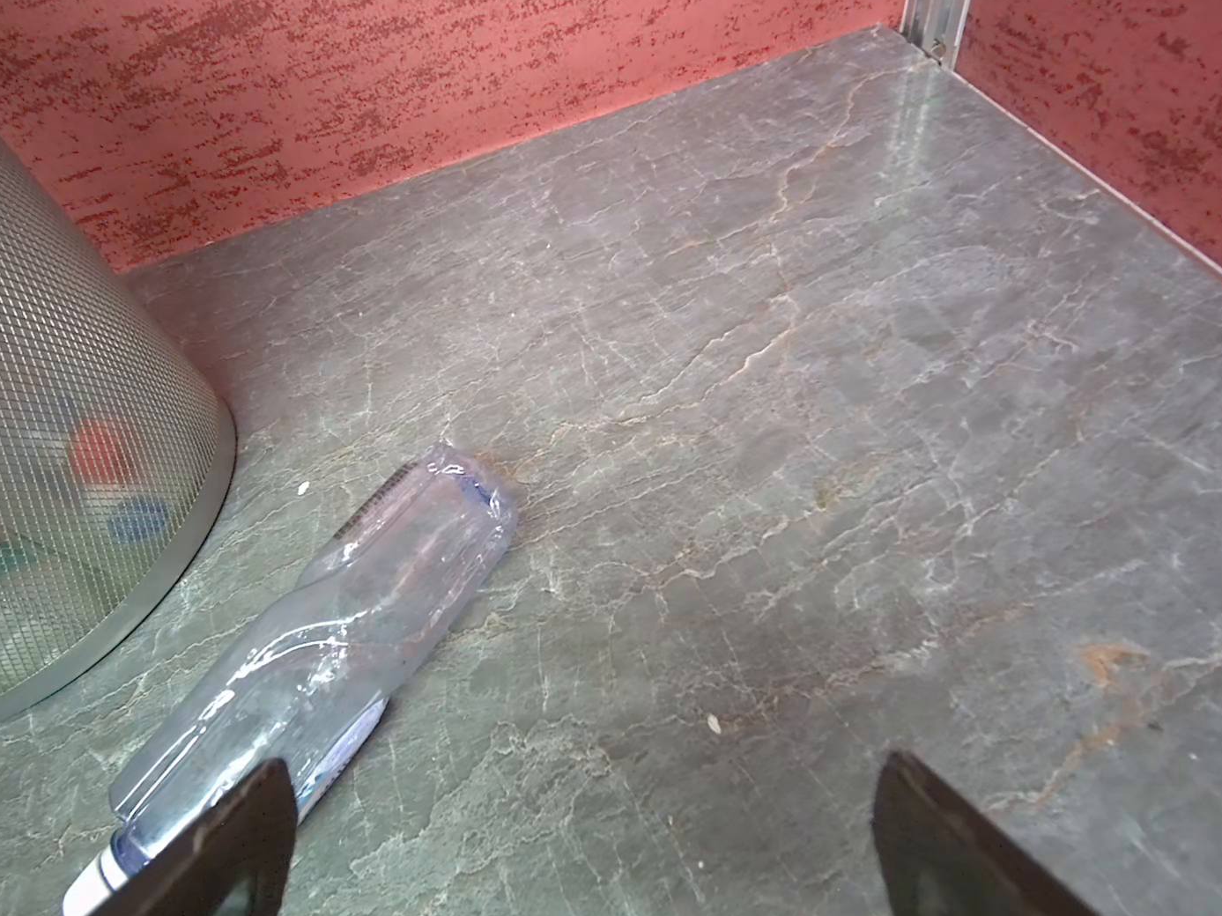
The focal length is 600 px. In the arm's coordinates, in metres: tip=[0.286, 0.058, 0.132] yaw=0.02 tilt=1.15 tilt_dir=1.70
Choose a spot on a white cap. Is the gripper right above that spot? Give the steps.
White cap: at (96, 872)
Going straight down, the gripper lands at: (669, 873)
Gap right in the image ≈ -0.173 m
Gap up in the image ≈ 0.001 m
Image right, in the arm's axes = (cos(yaw), sin(yaw)) = (cos(0.02), sin(0.02)) = (1.000, 0.020)
Image up, in the arm's axes = (-sin(yaw), cos(yaw)) = (-0.020, 1.000)
Move = gap right · image right + gap up · image up = -0.173 · (1.000, 0.020) + 0.001 · (-0.020, 1.000) = (-0.173, -0.002) m
Goal = tip + move = (0.286, 0.058) + (-0.173, -0.002) = (0.113, 0.056) m
Distance to move = √((-0.173)² + (-0.002)²) = 0.173 m
Lined up (within 0.02 m)? 0.173 ≥ 0.02, so no
